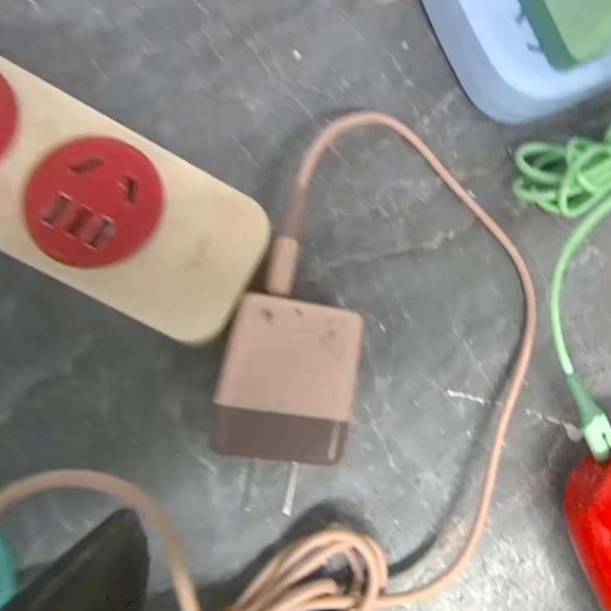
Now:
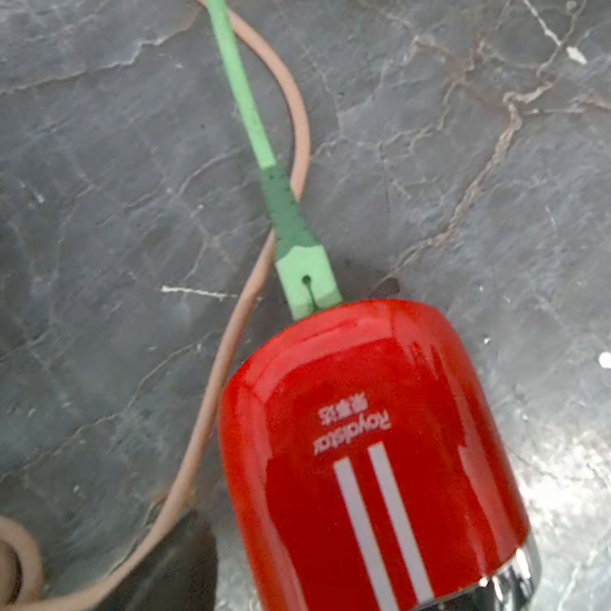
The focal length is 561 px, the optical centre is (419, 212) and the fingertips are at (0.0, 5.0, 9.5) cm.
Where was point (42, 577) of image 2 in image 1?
[386, 577]
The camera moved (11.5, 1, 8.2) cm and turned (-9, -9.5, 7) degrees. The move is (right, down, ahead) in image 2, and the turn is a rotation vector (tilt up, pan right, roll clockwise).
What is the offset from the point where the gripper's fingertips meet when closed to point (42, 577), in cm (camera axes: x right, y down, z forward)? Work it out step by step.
Same point in image 1: (386, 577)
Lens distortion: small
With the camera's turn undone = (386, 577) rotated by (9, 9.5, -7) degrees = (515, 461)
Shift in x = 515 - 42 = 473 px
Pixels from centre = 515 - 419 = 96 px
Depth = (focal length * move right - pixels from centre * move ahead) / shift = (561 * 11.5 - 96 * 8.2) / 473 = (6451.5 - 787.2) / 473 = 5664.3 / 473 = 12.0 cm
Right of the camera ≈ -8.1 cm
Down from the camera ≈ 7.3 cm
From the fingertips = (right, down, depth) - fingertips = (-8.1, 7.3, 12.0) - (0.0, 5.0, 9.5) = (-8.1, 2.3, 2.5) cm
Would the fingertips close on that exact spot? no
